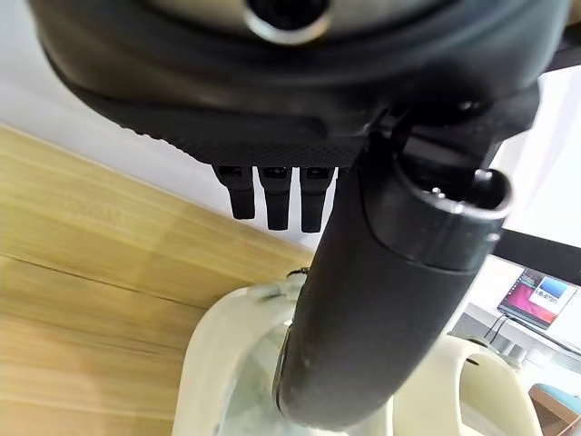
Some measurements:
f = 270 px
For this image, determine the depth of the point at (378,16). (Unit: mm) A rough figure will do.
Around 38 millimetres.
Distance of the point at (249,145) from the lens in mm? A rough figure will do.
Around 70 millimetres.
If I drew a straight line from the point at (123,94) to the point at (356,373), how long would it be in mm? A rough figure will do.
Around 84 millimetres.
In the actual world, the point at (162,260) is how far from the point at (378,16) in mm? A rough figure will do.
Around 210 millimetres.
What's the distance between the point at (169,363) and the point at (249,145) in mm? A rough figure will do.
Around 171 millimetres.
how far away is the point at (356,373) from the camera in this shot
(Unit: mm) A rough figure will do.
Around 78 millimetres.
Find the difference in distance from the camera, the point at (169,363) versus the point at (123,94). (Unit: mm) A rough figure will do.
Around 132 millimetres.
